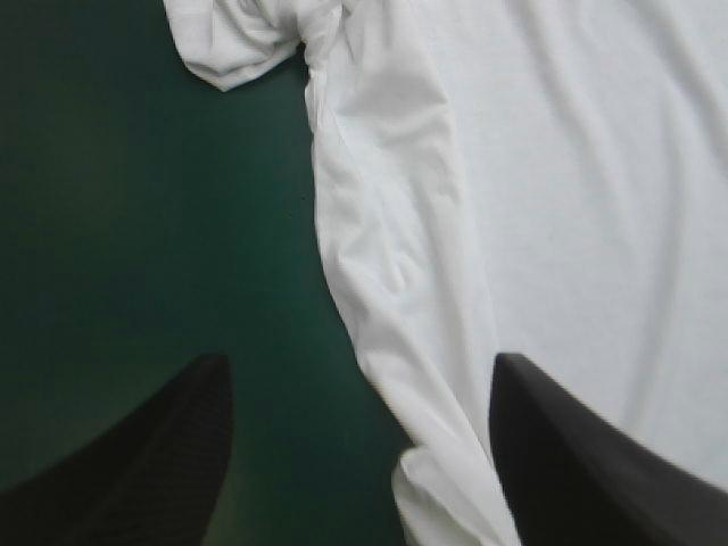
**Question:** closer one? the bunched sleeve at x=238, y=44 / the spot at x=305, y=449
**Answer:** The spot at x=305, y=449

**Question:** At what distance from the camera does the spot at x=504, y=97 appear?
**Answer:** 37.1 cm

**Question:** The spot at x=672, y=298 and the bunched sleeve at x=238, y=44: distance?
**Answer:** 32.0 cm

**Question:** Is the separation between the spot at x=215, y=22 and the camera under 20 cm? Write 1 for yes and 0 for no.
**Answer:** 0

